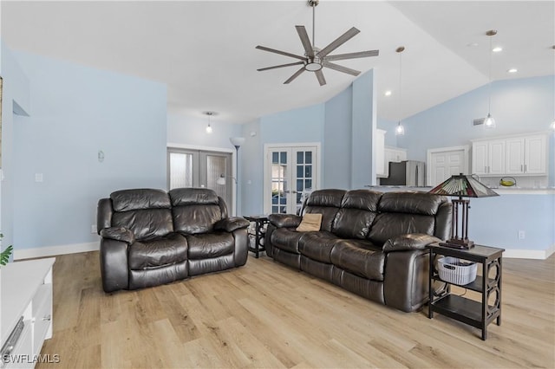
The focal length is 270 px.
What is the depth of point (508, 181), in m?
6.070
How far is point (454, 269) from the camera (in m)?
2.145
